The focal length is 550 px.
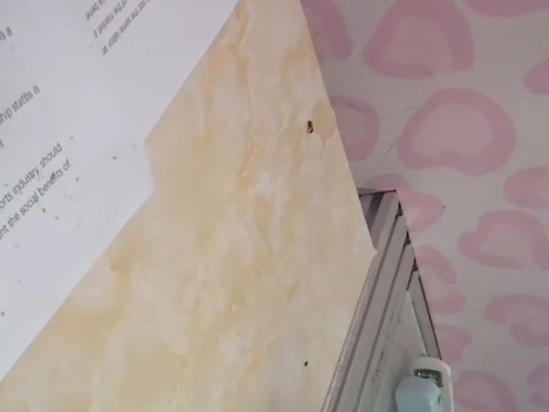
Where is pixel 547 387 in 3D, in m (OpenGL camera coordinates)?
(0.234, -0.159, -0.590)

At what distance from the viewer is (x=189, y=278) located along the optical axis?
0.797 ft

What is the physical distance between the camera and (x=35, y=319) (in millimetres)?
163

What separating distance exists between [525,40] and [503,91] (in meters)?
0.032

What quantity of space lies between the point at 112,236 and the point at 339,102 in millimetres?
304

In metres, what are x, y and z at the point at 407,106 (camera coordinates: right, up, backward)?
(0.086, 0.063, -0.466)

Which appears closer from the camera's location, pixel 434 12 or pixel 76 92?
pixel 76 92

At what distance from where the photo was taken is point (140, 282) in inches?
8.37

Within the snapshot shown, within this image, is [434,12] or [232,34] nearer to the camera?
[232,34]

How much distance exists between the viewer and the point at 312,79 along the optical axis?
37.2cm

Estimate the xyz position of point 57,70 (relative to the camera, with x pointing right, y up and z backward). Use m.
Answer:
(-0.073, 0.044, -0.182)

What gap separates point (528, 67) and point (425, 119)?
65 millimetres

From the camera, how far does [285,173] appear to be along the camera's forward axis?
33.1 centimetres

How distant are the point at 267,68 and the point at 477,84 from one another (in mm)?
181

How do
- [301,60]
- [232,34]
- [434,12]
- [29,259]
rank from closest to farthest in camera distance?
[29,259] < [232,34] < [301,60] < [434,12]

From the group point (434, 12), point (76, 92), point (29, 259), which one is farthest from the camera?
point (434, 12)

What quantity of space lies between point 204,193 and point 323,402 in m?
0.174

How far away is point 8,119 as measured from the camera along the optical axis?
0.528 feet

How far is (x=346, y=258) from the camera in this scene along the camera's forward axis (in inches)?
15.96

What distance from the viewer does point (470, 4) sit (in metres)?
0.416

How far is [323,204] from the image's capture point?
1.240 ft

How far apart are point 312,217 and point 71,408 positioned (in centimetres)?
21.4

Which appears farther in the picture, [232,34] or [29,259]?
[232,34]
